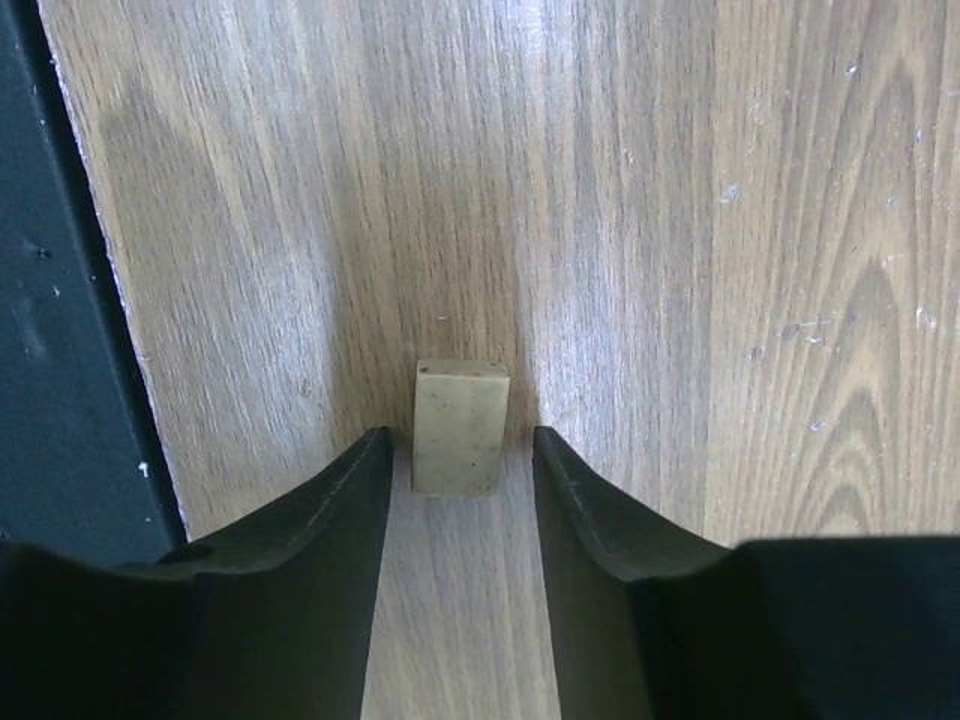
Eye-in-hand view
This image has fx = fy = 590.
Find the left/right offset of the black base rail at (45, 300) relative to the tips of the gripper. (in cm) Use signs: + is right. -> -9.5
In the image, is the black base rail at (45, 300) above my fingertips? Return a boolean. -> true
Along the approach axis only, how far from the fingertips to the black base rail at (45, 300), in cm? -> 1.8
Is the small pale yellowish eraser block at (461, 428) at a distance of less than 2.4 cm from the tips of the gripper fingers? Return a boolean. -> true
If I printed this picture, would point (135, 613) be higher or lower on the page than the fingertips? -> lower
